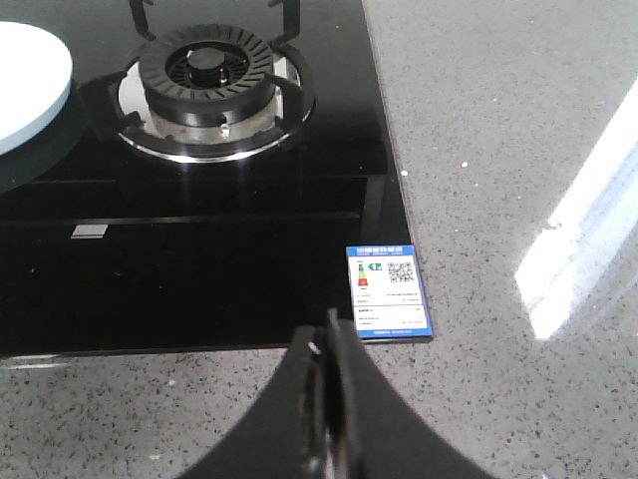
Input: Camera distance of point (176, 49) in centimeters?
Output: roughly 41.4 centimeters
Input: What's the spatial distance between point (72, 160) and point (134, 163) in centimeters?
Output: roughly 4.7 centimeters
Input: farther from camera: point (497, 357) or point (72, 160)?
Output: point (72, 160)
Input: farther from camera: point (134, 163) or point (350, 283)?
Output: point (134, 163)
Input: At what distance from the camera does point (630, 303) appear in centimeters?
Output: roughly 31.6 centimeters
Input: Estimate the distance between the camera and point (23, 454). Use centimeters.
Output: roughly 25.3 centimeters
